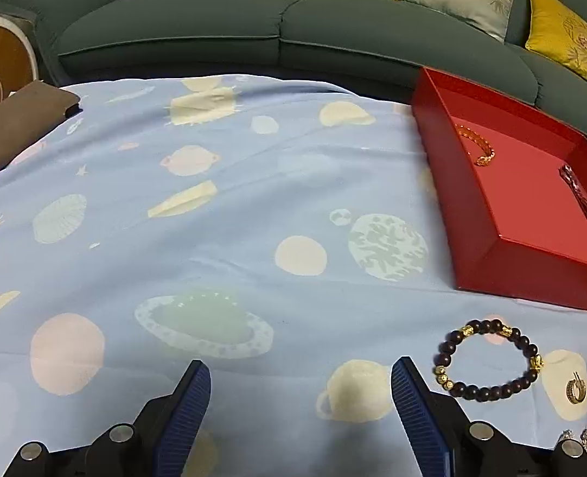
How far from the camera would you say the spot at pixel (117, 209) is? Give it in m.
About 0.203 m.
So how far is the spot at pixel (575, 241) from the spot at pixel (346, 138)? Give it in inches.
About 9.1 in.
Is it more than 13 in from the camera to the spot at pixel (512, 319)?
No.
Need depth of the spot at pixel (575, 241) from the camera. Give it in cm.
About 23.0 cm.
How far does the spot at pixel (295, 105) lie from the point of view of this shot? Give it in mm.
About 304 mm.
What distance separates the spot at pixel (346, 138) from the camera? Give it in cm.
About 26.9 cm.
